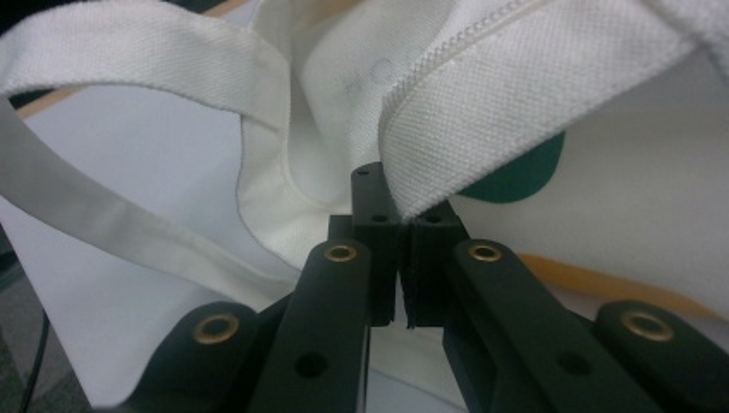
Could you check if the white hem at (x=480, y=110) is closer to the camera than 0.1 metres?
Yes
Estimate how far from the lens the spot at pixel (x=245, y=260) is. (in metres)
0.195 metres
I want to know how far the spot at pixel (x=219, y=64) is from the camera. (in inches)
4.8 inches
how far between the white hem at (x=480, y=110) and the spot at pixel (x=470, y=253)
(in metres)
0.033 metres
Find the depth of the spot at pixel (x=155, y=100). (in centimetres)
29.4 centimetres
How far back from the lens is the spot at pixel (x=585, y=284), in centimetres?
16.4 centimetres
